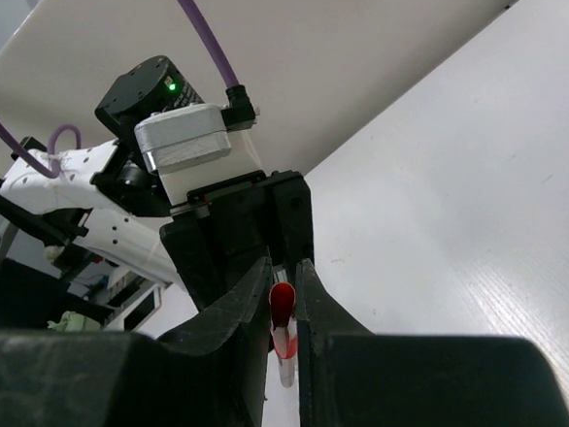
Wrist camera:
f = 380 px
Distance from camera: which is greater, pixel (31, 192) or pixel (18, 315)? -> Pixel (18, 315)
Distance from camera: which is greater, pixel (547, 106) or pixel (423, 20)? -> Pixel (423, 20)
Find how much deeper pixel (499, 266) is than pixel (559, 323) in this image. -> Around 0.075 m
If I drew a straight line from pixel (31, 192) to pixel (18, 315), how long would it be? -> Around 0.810 m
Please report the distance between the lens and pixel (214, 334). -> Around 0.076 m
